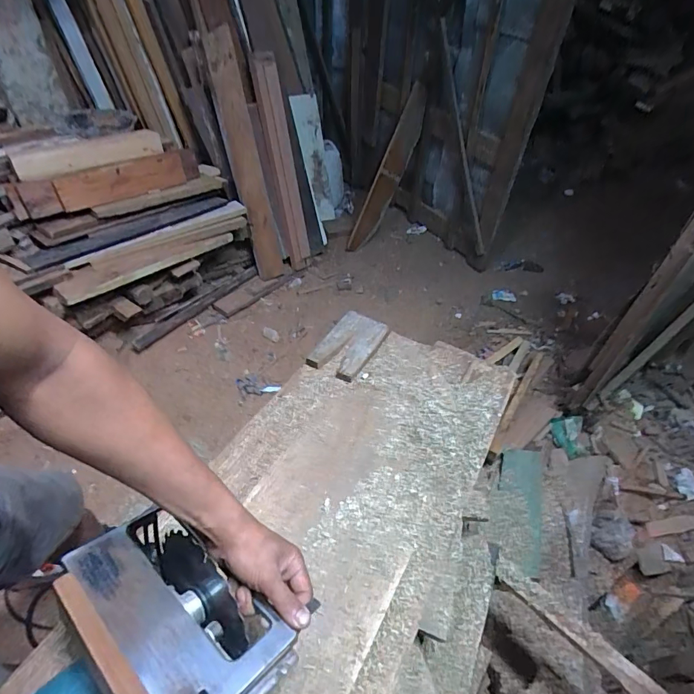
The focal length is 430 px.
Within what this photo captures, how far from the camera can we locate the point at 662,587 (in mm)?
1356

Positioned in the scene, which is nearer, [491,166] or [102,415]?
[102,415]

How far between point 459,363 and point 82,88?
7.230 ft

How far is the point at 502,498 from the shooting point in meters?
1.167

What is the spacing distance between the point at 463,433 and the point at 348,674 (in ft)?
1.466

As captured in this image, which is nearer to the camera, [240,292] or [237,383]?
[237,383]

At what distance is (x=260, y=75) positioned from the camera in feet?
6.156

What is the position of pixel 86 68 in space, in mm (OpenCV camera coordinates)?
(-1193, -1276, 1958)

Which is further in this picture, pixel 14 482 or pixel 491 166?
pixel 491 166

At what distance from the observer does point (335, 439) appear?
0.815 metres

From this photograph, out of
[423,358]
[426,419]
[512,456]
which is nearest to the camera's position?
[426,419]

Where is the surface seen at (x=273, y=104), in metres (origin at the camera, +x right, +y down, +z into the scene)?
(-0.324, -1.071, 1.885)

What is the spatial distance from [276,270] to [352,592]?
179.0 centimetres

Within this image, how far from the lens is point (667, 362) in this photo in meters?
2.038

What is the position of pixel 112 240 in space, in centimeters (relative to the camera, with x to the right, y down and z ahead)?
(-86.9, -39.4, 158.5)

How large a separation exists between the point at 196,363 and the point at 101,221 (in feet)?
2.062

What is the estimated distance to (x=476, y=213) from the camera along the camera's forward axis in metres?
2.286

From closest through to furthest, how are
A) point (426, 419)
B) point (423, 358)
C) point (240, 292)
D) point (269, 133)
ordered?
point (426, 419), point (423, 358), point (269, 133), point (240, 292)

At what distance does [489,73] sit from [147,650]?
7.911 feet

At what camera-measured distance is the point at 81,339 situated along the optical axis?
380 millimetres

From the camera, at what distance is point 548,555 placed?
1.030 metres

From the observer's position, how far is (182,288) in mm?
1848

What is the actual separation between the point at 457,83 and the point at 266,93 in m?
0.922
